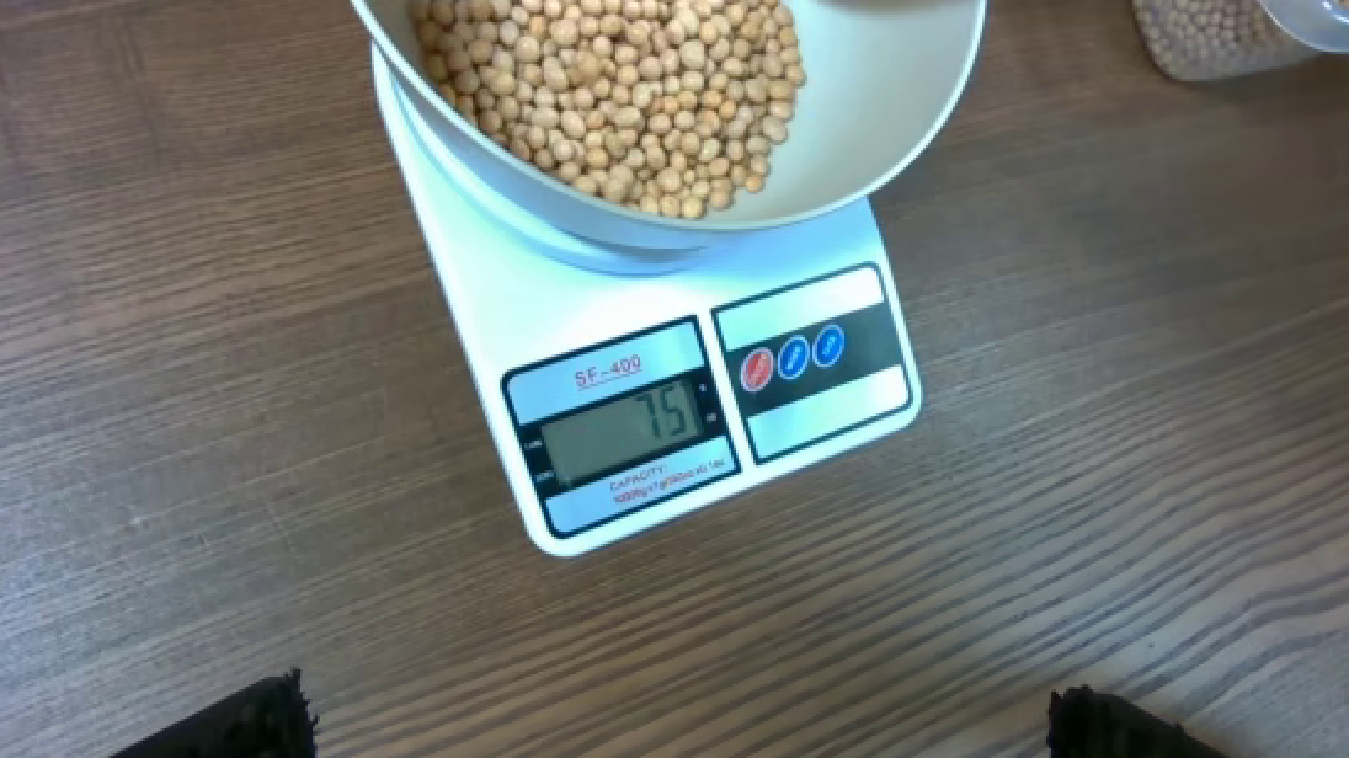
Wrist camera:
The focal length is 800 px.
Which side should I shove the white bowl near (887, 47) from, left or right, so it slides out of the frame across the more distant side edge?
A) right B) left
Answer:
A
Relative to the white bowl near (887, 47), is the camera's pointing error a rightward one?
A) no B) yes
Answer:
A
